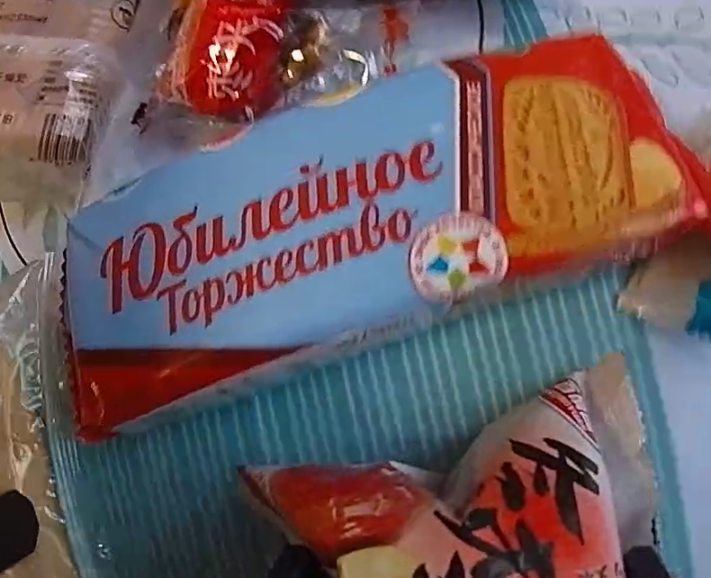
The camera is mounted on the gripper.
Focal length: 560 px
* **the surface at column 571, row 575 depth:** 8 cm
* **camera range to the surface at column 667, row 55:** 15 cm
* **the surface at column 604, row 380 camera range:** 11 cm
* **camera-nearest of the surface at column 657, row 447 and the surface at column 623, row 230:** the surface at column 623, row 230
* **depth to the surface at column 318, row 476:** 11 cm
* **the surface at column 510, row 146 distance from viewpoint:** 11 cm
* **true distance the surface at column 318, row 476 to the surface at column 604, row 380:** 7 cm
